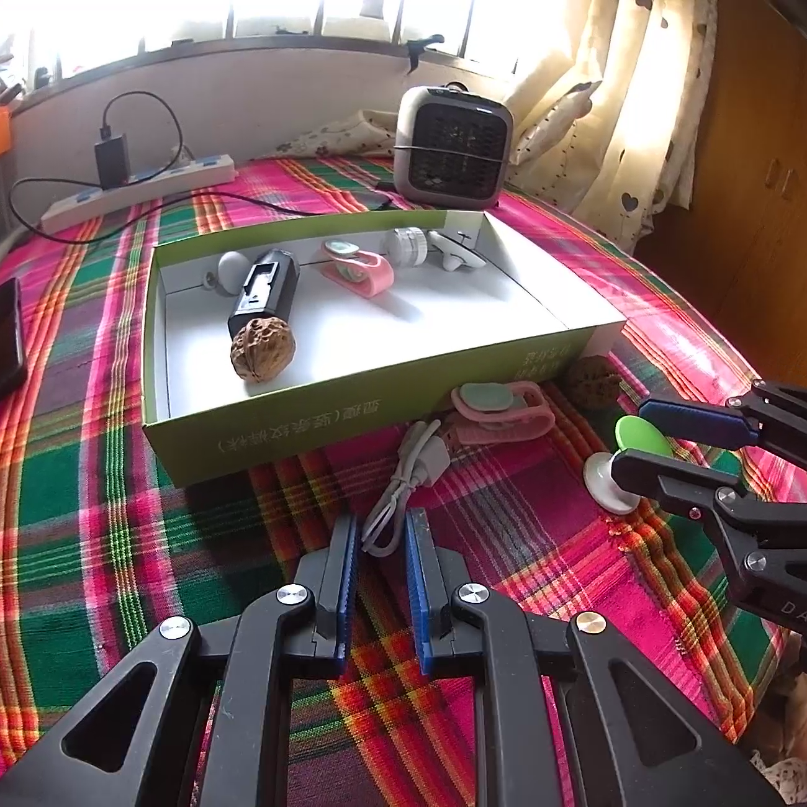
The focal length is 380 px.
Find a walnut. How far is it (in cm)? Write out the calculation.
Pixel: (263, 346)
Edge pixels: (237, 374), (287, 324)
Size in the image = √((287 - 237)² + (374 - 324)²) = 71 px
Real size ≈ 2.9 cm
Depth = focal length × real size / size in the image = 380 × 2.9 / 71 = 15.5 cm
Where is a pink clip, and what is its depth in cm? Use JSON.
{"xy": [470, 427], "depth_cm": 15.2}
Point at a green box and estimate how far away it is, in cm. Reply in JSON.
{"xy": [522, 295], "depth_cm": 24.2}
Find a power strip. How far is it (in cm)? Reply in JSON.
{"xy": [91, 203], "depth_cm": 29.2}
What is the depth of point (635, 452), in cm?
11.7
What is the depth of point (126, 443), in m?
0.14
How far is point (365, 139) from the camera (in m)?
0.47
